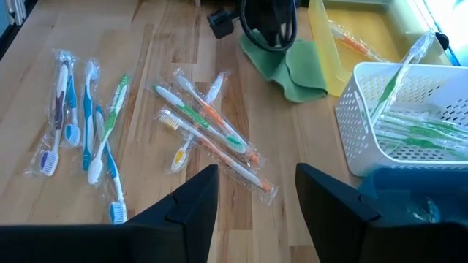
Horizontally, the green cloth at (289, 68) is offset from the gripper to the right.
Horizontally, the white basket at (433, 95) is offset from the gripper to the right.
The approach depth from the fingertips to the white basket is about 0.275m.
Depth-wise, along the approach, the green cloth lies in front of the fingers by 0.318m.
